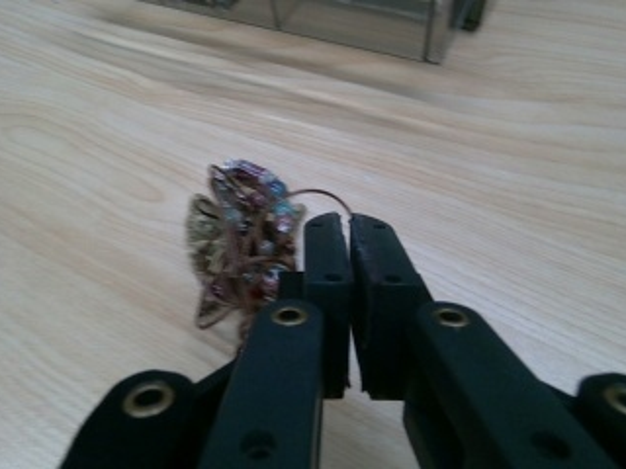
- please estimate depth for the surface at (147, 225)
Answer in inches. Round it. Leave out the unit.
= 7
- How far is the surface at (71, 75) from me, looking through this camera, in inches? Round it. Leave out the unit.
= 9
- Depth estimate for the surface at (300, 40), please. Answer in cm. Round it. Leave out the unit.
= 24
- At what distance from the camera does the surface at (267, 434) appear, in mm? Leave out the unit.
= 49
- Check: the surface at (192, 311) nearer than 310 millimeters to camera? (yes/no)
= yes
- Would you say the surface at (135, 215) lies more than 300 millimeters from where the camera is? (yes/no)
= no
